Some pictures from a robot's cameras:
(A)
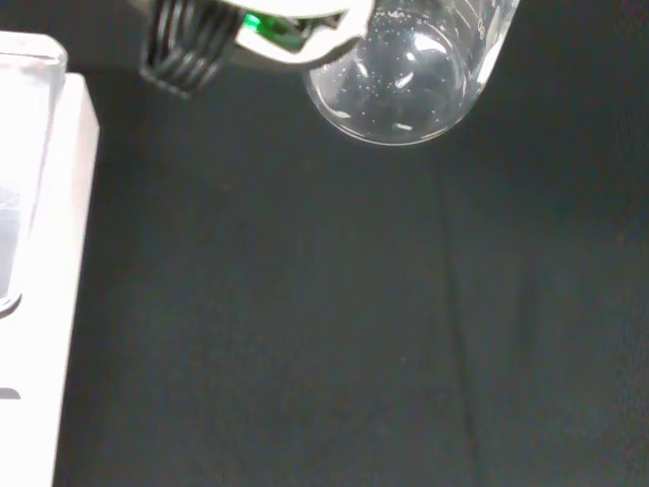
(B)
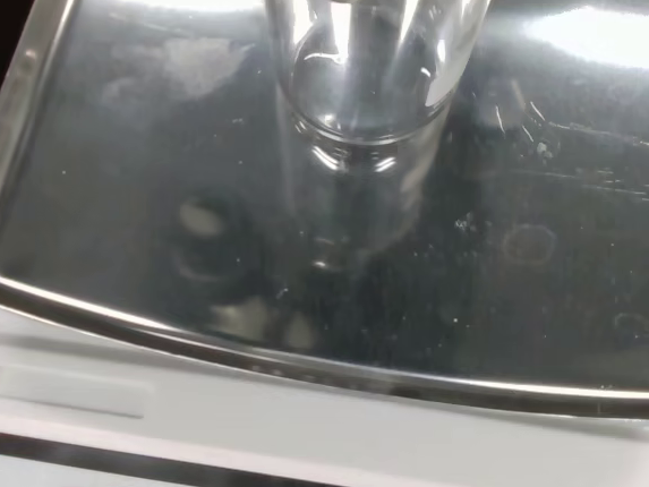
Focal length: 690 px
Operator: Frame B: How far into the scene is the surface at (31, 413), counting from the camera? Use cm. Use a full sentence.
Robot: The surface at (31, 413) is at a depth of 17.6cm.
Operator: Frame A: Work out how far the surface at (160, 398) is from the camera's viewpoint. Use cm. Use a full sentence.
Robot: In camera coordinates, the surface at (160, 398) has a depth of 36.9cm.
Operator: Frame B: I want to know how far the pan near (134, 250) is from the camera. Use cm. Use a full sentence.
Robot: From the lens, the pan near (134, 250) is about 17.2cm away.
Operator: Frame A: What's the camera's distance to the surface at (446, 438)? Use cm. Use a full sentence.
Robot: The surface at (446, 438) is at a depth of 38.1cm.
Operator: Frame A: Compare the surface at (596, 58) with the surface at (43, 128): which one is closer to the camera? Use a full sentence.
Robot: Of the surface at (596, 58) and the surface at (43, 128), the shallower in depth is the surface at (43, 128).
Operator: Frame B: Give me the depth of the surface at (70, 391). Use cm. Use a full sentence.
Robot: The distance between the camera and the surface at (70, 391) comes out to 17.6cm.
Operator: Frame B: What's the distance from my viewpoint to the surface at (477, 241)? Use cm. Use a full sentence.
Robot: The depth of the surface at (477, 241) is 17.3cm.
